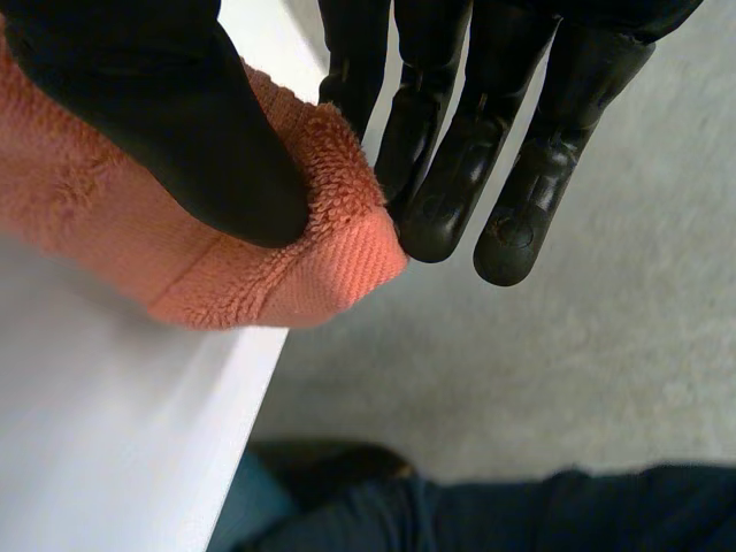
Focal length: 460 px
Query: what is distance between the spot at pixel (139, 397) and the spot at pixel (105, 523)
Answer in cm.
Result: They're about 4.7 cm apart.
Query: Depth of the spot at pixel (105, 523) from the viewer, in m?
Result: The depth is 0.165 m.
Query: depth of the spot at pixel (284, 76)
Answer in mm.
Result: I'd say 417 mm.
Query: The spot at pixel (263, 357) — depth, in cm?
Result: The camera is 27.2 cm from the spot at pixel (263, 357).
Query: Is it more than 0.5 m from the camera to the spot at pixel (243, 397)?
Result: No
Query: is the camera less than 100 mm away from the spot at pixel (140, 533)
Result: No
